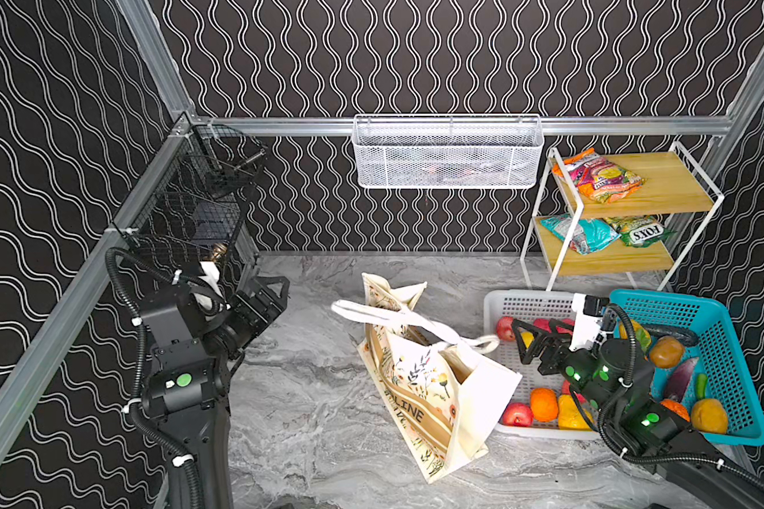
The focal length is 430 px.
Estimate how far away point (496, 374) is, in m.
0.729
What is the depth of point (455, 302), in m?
1.138
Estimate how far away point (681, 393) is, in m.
0.922
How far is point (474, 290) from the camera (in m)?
1.155
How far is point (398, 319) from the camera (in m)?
0.751
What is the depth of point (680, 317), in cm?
102.6
